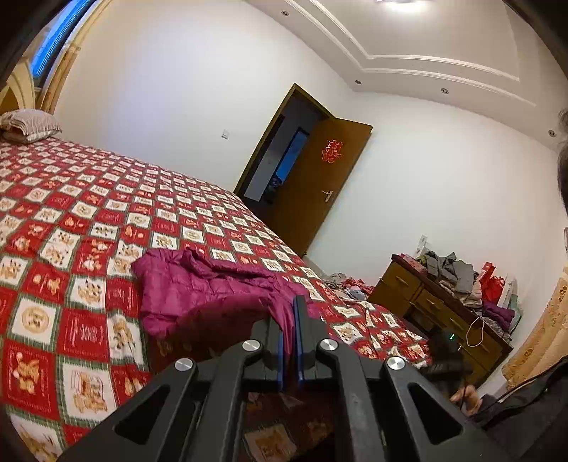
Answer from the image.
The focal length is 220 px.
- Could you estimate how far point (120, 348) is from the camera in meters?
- Roughly 0.22 m
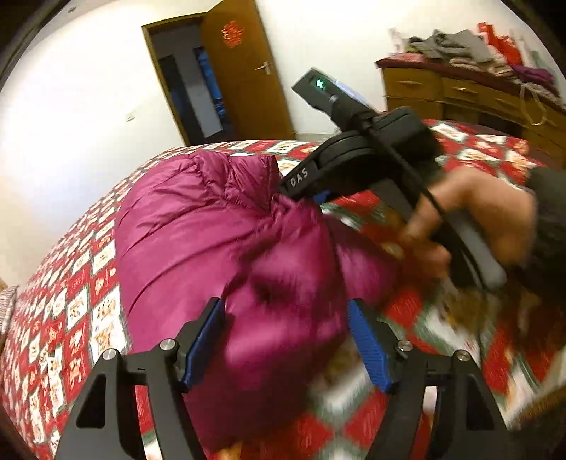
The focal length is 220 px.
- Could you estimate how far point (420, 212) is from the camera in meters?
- Roughly 0.11 m
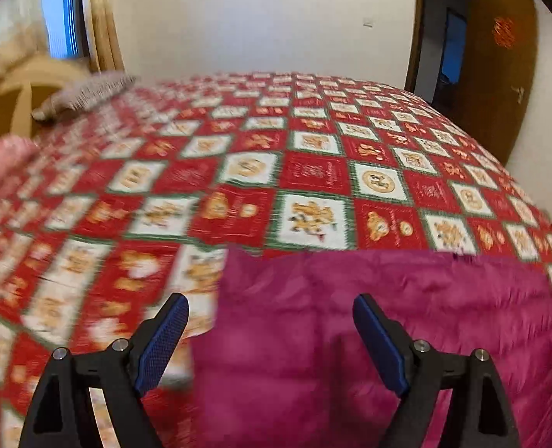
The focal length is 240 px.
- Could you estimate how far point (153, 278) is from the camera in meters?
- Roughly 0.20 m
